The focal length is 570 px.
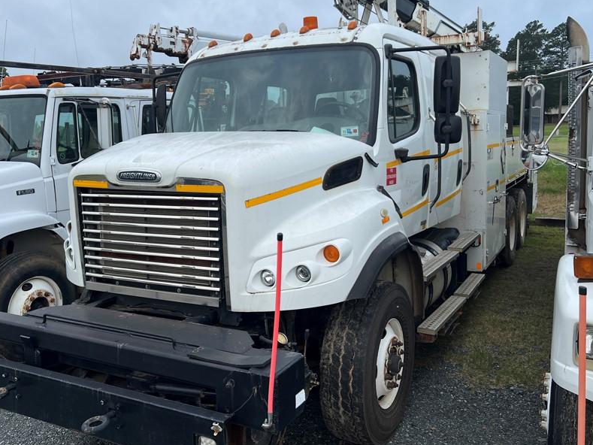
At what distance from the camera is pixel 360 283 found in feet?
10.2

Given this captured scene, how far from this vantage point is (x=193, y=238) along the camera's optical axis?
9.93 feet

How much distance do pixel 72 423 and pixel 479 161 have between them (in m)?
4.77

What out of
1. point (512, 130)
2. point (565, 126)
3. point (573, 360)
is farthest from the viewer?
point (512, 130)

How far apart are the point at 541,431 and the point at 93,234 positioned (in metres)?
3.12

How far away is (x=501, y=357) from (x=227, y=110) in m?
3.12

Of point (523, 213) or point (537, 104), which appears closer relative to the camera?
point (537, 104)

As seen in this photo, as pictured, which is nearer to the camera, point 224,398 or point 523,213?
point 224,398

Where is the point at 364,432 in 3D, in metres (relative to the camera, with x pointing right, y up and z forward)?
(0.38, -1.18, 3.26)

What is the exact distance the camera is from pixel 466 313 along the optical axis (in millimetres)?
6171

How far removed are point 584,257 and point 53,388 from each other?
267 centimetres

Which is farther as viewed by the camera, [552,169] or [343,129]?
[552,169]

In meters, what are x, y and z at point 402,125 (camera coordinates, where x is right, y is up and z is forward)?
(0.79, 0.72, 4.22)

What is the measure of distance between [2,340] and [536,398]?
11.9 feet

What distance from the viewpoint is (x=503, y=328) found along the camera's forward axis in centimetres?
565

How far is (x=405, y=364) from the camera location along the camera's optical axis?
3.79 m

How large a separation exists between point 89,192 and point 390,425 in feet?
7.56

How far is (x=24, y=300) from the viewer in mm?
4774

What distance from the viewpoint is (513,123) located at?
26.3 ft

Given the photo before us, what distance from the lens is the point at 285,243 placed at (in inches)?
120

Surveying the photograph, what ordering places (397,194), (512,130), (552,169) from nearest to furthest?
1. (397,194)
2. (512,130)
3. (552,169)

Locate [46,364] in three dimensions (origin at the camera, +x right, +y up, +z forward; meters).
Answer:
(-1.39, -0.79, 3.19)

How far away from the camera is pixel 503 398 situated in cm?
425
